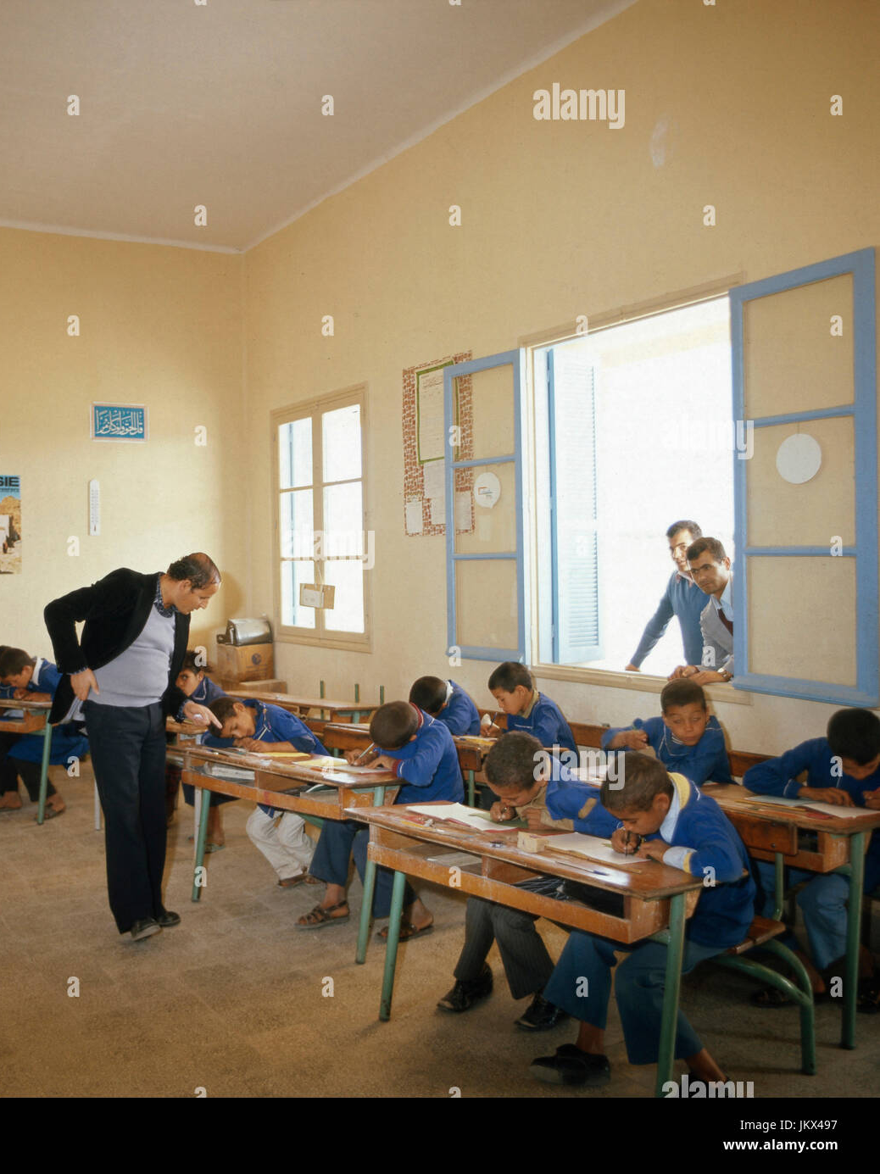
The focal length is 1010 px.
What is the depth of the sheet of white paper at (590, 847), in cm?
284.4
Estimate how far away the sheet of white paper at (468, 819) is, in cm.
338.7
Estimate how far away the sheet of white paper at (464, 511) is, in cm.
634.8
